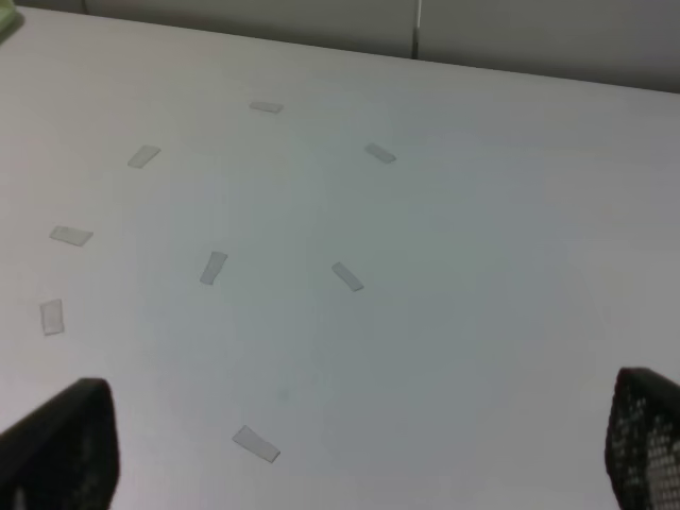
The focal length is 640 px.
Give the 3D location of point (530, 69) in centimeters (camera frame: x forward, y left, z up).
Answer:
(67.3, -20.1, 19.8)

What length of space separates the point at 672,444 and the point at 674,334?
373 millimetres

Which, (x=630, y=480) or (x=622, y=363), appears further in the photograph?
(x=622, y=363)

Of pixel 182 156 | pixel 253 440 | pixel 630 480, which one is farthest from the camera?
pixel 182 156

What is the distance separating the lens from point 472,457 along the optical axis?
37.0 cm

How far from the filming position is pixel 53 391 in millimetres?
399

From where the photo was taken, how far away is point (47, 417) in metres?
0.10

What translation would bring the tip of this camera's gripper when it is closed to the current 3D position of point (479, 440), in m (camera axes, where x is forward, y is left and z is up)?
(0.258, -0.079, -0.076)

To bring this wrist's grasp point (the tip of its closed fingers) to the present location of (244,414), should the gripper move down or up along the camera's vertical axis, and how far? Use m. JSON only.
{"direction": "down", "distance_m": 0.063}

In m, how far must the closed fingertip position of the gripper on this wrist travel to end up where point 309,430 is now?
0.27

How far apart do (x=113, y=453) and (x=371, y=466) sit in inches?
10.54

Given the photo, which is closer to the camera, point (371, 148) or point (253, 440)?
point (253, 440)

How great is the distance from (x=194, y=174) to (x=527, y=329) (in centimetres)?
30.0

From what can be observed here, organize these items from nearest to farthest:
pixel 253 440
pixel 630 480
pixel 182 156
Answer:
pixel 630 480 → pixel 253 440 → pixel 182 156

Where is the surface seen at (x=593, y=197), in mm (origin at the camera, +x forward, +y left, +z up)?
(523, -207, 50)

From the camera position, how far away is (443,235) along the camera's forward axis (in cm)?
49.6

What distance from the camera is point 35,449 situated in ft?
0.30

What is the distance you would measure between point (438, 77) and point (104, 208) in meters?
0.35

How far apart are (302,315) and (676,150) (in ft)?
1.21

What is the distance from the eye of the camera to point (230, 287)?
0.45m

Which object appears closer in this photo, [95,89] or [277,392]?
[277,392]

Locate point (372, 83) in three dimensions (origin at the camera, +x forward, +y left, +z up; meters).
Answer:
(0.649, -0.035, 0.178)

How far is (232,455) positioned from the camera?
37.1 centimetres

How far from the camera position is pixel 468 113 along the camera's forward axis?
0.61 meters

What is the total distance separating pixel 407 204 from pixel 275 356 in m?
0.18

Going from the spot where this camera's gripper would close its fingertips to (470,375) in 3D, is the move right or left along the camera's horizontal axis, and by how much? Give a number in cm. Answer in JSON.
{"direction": "right", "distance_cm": 7.9}

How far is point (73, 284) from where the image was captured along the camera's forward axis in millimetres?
458
